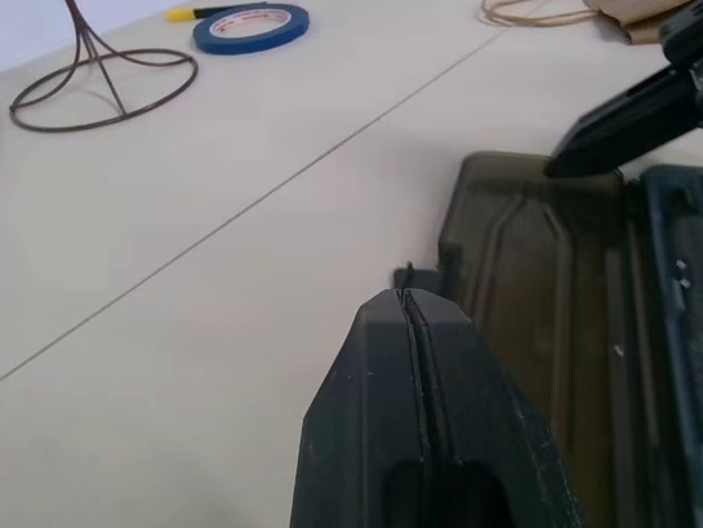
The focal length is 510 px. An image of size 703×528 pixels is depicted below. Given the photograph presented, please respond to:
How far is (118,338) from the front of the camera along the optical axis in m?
0.226

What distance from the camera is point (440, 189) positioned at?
0.916 feet

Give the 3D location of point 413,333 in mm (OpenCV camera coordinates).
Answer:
(9, 10, 72)

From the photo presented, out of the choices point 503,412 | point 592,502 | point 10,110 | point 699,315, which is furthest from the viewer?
point 10,110

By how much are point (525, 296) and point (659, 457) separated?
77 mm

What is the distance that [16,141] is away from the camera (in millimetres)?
385

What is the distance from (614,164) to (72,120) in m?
0.386

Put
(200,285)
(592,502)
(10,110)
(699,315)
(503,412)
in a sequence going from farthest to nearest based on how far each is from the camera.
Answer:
(10,110)
(200,285)
(699,315)
(592,502)
(503,412)

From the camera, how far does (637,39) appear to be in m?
0.417

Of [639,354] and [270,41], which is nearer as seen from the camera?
[639,354]

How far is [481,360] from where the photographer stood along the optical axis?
0.226 feet

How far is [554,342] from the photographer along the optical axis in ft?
0.635

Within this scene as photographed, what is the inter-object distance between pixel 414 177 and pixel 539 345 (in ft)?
0.432

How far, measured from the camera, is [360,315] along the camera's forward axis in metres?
0.079

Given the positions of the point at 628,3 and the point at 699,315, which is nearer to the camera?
the point at 699,315

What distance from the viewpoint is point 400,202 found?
0.275 metres

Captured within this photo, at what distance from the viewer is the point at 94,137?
0.375 m

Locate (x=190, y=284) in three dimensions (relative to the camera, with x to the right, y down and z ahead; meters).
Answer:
(-0.078, 0.010, 0.247)

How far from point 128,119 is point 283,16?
22.2cm

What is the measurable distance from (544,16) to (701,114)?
32.4cm

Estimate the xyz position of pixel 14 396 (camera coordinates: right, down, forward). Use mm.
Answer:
(-139, 55, 208)

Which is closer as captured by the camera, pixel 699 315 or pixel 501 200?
pixel 699 315

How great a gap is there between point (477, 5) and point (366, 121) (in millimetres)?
269
